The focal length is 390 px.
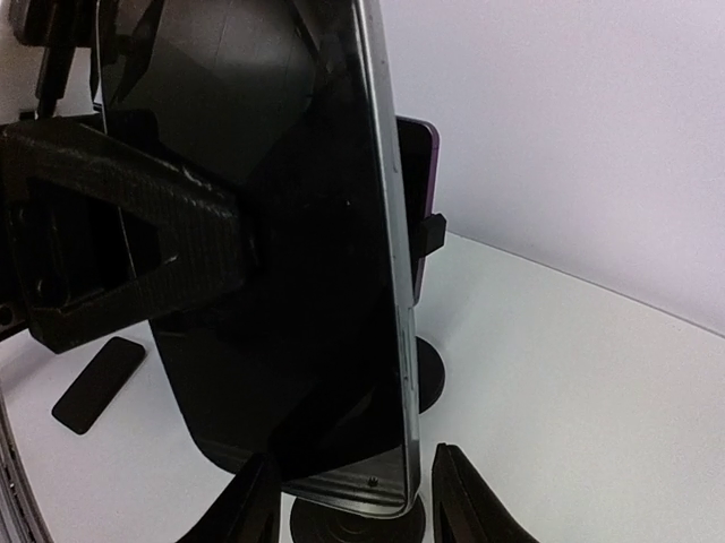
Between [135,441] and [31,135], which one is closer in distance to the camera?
[31,135]

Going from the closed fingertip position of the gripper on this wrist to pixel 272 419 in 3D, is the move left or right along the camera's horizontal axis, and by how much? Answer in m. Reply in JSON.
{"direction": "left", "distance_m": 0.020}

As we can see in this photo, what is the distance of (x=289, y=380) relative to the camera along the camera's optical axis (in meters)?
0.08

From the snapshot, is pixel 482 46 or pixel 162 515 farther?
pixel 482 46

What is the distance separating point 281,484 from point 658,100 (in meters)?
0.56

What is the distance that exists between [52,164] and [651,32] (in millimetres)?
569

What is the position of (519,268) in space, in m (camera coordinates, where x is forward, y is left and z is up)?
(0.560, -0.251, 0.006)

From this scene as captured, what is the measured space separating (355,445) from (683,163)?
0.55 metres

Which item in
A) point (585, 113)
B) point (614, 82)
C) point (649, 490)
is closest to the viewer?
point (649, 490)

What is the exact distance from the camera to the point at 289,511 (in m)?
0.29

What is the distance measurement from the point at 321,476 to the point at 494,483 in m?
0.29

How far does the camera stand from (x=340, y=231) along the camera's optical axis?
6.9 cm

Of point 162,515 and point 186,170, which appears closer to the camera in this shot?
point 186,170

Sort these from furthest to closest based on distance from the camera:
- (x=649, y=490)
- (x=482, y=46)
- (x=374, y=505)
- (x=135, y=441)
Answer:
1. (x=482, y=46)
2. (x=135, y=441)
3. (x=649, y=490)
4. (x=374, y=505)

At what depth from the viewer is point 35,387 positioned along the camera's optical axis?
1.292 ft

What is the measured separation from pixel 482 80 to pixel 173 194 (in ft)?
1.83

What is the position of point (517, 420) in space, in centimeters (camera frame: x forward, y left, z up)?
(35.4, -16.5, -15.1)

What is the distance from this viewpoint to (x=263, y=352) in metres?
0.08

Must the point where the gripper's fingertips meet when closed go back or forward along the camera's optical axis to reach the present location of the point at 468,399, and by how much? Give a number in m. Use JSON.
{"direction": "forward", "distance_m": 0.287}

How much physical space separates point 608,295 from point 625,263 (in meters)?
0.06

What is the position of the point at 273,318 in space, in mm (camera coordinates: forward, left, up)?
(79, 17, -10)

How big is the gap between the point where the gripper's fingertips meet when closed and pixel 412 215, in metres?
0.20

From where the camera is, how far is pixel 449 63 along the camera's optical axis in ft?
1.71

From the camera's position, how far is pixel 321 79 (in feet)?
0.20

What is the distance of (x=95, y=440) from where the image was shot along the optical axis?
1.119ft

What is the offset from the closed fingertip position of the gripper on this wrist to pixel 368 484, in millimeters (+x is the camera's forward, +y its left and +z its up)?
(-8, -4, 0)

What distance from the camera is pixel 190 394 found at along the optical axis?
9.9 centimetres
